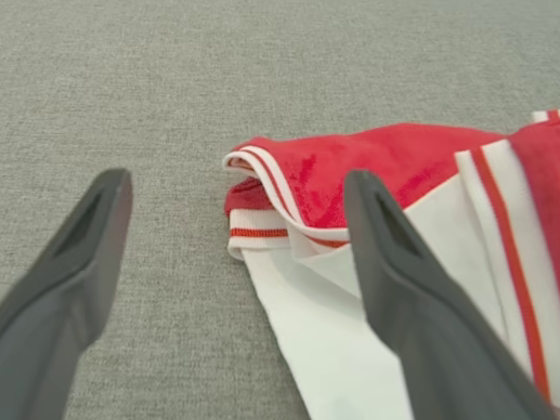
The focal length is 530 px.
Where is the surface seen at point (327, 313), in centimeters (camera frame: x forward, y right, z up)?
(18.6, 1.6, -3.5)

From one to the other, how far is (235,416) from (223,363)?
17 millimetres

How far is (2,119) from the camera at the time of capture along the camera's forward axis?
0.241 meters

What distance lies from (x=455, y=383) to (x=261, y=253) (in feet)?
0.441

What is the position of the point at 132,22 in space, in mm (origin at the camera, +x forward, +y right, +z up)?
(323, -94, 122)

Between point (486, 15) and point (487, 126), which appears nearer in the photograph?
point (487, 126)

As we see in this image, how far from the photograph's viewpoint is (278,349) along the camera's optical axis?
0.591 ft

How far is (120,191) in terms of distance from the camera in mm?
93

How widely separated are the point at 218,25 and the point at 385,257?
0.282m

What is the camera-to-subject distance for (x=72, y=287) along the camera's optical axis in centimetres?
7.4

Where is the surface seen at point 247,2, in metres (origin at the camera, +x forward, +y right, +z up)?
(0.366, -0.022, 0.150)

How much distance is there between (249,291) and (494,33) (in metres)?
0.264

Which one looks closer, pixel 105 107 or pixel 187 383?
pixel 187 383

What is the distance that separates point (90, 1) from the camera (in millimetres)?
342

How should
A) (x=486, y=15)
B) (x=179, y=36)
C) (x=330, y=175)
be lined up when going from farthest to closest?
(x=486, y=15), (x=179, y=36), (x=330, y=175)

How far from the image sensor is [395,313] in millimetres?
84

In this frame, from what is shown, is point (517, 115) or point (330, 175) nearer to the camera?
point (330, 175)

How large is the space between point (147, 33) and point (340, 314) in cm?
21.8

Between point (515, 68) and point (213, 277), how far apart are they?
229 millimetres

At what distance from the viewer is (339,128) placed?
26.0cm

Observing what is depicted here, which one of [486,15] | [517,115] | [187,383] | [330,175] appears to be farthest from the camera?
[486,15]

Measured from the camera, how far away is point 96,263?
0.261ft

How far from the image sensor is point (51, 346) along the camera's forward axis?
0.068 metres
